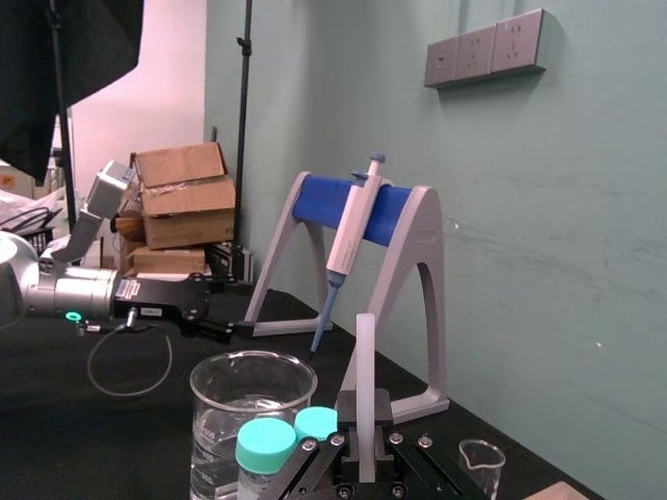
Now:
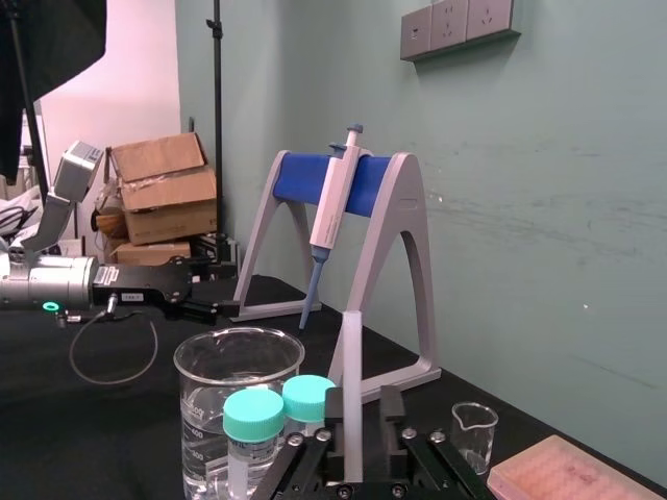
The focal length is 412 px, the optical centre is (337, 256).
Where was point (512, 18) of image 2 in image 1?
[537, 54]
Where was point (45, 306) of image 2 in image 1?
[68, 316]
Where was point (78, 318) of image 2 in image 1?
[98, 328]
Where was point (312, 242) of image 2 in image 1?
[328, 267]
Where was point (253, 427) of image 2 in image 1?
[265, 459]
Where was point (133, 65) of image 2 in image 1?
[163, 74]
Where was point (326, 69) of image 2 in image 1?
[350, 90]
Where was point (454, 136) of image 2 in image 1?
[474, 165]
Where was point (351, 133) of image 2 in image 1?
[373, 163]
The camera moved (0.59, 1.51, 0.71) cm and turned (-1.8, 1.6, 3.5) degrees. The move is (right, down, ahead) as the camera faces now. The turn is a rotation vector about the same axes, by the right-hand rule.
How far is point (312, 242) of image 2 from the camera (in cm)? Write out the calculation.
Same point in image 1: (328, 267)
Lens distortion: small
Without the rotation = (328, 267) rotated by (1.8, -1.6, -3.5) degrees = (317, 255)
Shift in y = 255 - 242 = 13 px
Pixels from centre = 255 - 256 = -1 px
Depth = (focal length · move down - pixels from centre · move ahead) / shift = (412 · 1.51 - (-1) · 0.71) / 13 = (622.12 - (-0.71)) / 13 = 622.83 / 13 = 47.9 cm
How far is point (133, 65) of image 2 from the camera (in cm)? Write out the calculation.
Same point in image 1: (163, 74)
Lens distortion: small
Without the rotation = (163, 74) rotated by (1.8, -1.6, -3.5) degrees = (135, 68)
Shift in y = 68 - 65 = 3 px, too small to triangulate
Depth ≈ 233.6 cm
